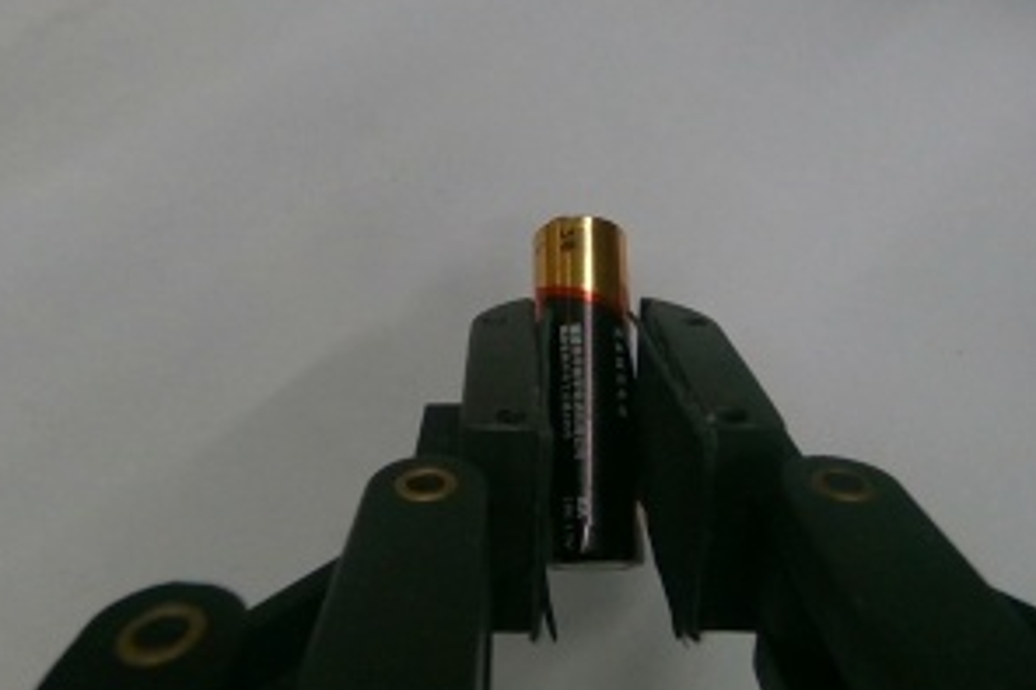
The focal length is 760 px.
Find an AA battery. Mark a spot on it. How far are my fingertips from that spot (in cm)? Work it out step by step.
Where the fingertips would meet: pixel (572, 373), depth: about 11.4 cm
AA battery: pixel (582, 295), depth: about 10.1 cm
Forward = object depth - fingertip depth = 10.1 - 11.4 = -1.3 cm
Right of the fingertips: about 0.0 cm
Down from the fingertips: about -1.1 cm
Total distance = sqrt(forward^2 + right^2 + down^2) = sqrt((-1.3)^2 + 0.0^2 + (-1.1)^2) = 1.7 cm
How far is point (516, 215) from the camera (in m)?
0.149
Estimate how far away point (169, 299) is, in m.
0.134
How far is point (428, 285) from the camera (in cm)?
14.0
